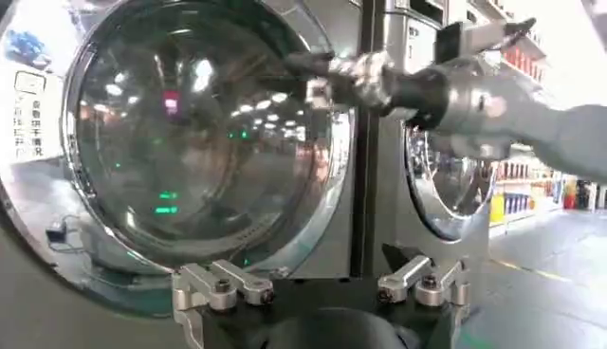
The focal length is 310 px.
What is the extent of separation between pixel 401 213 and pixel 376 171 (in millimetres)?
141

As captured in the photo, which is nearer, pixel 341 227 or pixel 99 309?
pixel 99 309

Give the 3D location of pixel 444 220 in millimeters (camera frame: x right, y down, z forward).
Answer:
(404, 121, 902)

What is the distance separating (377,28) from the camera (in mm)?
755

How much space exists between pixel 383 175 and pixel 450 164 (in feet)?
1.099

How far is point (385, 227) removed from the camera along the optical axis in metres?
0.773

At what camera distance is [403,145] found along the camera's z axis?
0.785 metres

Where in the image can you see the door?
(199, 133)

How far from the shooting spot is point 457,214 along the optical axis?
958 mm

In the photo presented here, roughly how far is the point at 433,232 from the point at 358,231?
280mm

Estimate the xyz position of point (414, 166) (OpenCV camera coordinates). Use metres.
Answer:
(0.284, -0.031, 0.803)

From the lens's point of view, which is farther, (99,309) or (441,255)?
(441,255)

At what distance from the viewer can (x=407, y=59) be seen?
78.8 centimetres

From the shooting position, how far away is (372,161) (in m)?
0.759

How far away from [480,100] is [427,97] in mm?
61

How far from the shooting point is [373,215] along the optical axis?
2.477 feet

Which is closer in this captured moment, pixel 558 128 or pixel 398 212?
pixel 558 128

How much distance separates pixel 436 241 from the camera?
92.0 cm
